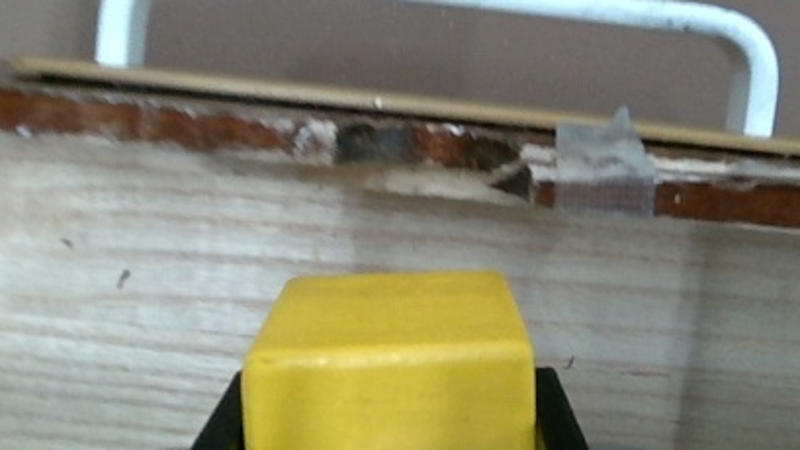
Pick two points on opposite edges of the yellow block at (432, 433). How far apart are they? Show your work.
Real size ≈ 4.9 cm
Edge pixels: (244, 438), (536, 431)
Size in the image = √((536 - 244)² + (438 - 431)²) = 292 px
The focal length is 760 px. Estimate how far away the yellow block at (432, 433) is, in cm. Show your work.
Depth = focal length × real size / size in the image = 760 × 4.9 / 292 = 12.8 cm
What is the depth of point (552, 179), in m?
0.15
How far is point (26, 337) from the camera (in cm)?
21.7
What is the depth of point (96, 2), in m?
0.32
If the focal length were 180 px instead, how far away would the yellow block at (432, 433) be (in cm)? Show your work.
Depth = focal length × real size / size in the image = 180 × 4.9 / 292 = 3.0 cm
